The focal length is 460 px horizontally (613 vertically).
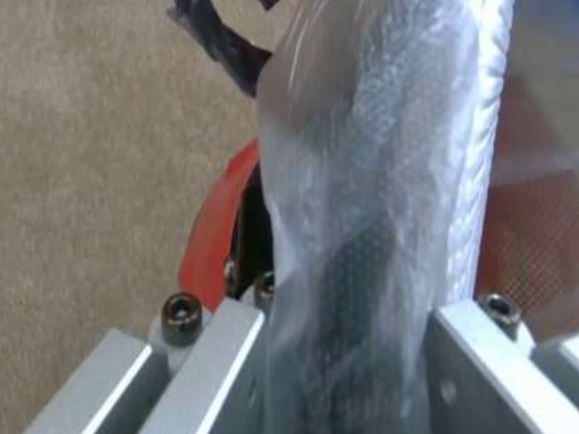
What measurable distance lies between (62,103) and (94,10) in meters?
0.123

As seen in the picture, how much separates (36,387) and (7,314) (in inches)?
2.30

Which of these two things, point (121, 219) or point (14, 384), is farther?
point (121, 219)

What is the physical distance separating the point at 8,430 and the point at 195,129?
0.310 meters

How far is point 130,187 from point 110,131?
6.0 centimetres

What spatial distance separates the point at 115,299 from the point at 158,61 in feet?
0.823

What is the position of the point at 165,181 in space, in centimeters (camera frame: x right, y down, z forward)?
(-14.4, -3.1, 52.2)

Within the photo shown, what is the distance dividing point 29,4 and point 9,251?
0.253m

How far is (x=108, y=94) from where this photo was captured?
1.749ft

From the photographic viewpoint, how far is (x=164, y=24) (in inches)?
23.86

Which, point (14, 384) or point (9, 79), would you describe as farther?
point (9, 79)

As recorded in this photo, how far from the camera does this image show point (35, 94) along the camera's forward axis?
1.629 ft

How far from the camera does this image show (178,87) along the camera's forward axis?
577 millimetres

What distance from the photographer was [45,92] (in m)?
0.501

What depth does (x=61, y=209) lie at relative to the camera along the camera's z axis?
18.18 inches

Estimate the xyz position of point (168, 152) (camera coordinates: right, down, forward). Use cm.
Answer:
(-14.4, -5.8, 53.7)

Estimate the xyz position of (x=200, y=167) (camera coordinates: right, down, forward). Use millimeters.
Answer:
(-108, -45, 548)

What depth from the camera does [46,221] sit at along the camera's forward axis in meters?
0.451

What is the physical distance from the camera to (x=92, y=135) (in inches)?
19.89

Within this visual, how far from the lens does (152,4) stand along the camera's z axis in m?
0.614
